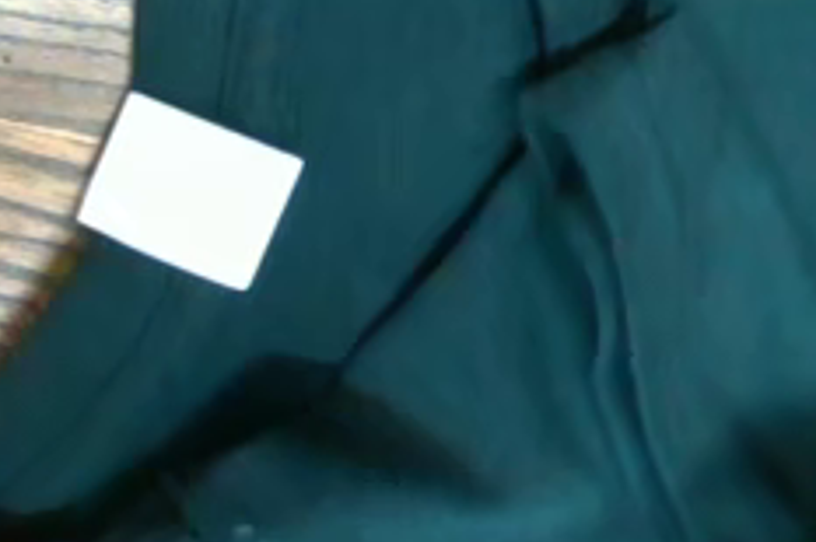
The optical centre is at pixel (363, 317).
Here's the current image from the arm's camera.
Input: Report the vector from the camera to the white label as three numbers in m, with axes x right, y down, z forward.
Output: (-0.033, -0.023, 0.216)
